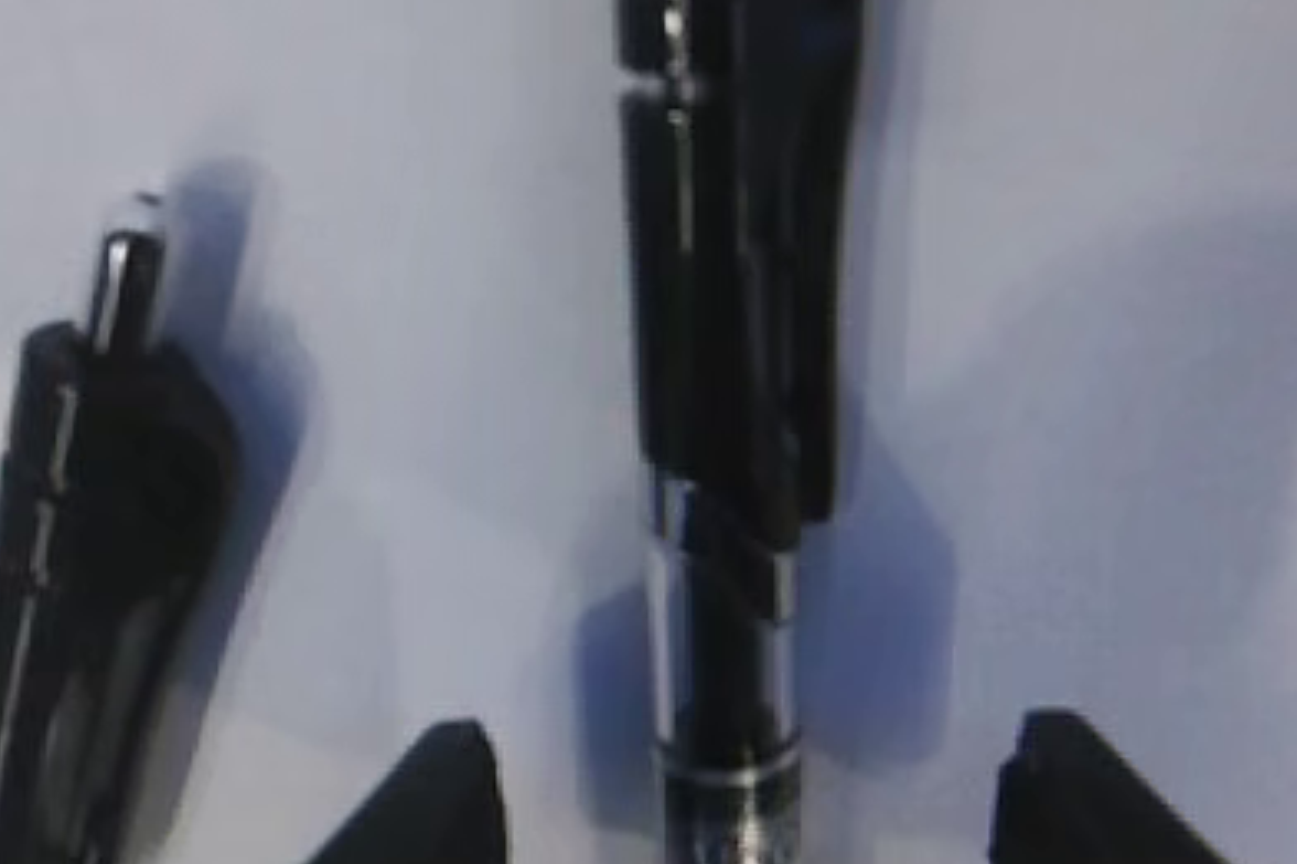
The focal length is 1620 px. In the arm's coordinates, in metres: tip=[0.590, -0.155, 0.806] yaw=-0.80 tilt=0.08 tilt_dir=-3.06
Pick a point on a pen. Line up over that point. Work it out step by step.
Pen: pixel (726, 518)
Going straight down, the gripper lands at: (739, 764)
Offset right in the image ≈ -0.001 m
Offset up in the image ≈ 0.020 m
Image right, in the arm's axes = (cos(yaw), sin(yaw)) = (cos(-0.80), sin(-0.80)) = (0.697, -0.717)
Image up, in the arm's axes = (-sin(yaw), cos(yaw)) = (0.717, 0.697)
Move = offset right × image right + offset up × image up = -0.001 × (0.697, -0.717) + 0.020 × (0.717, 0.697) = (0.014, 0.015) m
Goal = tip + move = (0.590, -0.155) + (0.014, 0.015) = (0.604, -0.140) m
Distance to move = √(0.014² + 0.015²) = 0.021 m
Lined up before moving (within 0.02 m)? 0.021 ≥ 0.02, so no
